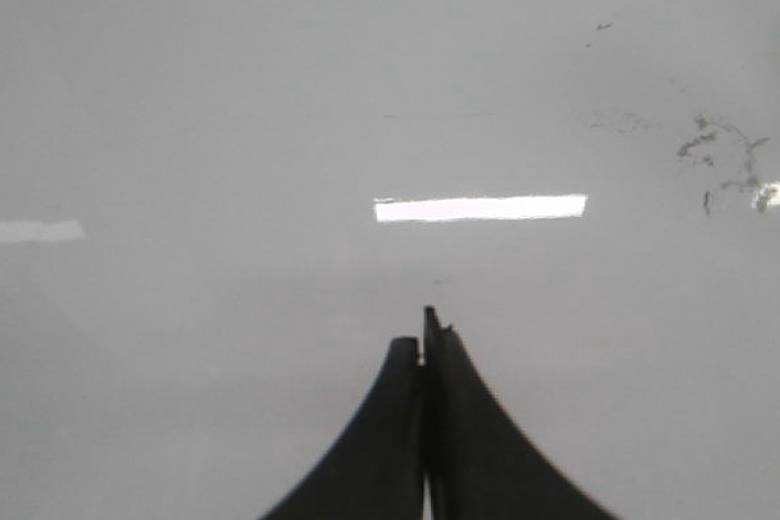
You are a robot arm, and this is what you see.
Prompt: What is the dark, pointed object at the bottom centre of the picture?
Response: It is the robot's gripper, with its dark fingers close together.

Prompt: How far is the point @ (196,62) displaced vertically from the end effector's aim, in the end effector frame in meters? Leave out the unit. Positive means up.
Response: 0.012

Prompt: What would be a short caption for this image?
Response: Gripper over a smudged glossy surface

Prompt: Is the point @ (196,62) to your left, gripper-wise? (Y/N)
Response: Y

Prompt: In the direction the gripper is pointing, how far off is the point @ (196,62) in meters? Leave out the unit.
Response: 0.307

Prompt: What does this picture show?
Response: A dark, pointed gripper is in front of a glossy, pale grey surface with bright light reflections and some dark smudges.

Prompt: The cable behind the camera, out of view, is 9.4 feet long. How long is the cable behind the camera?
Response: The cable is 9.4 feet long.

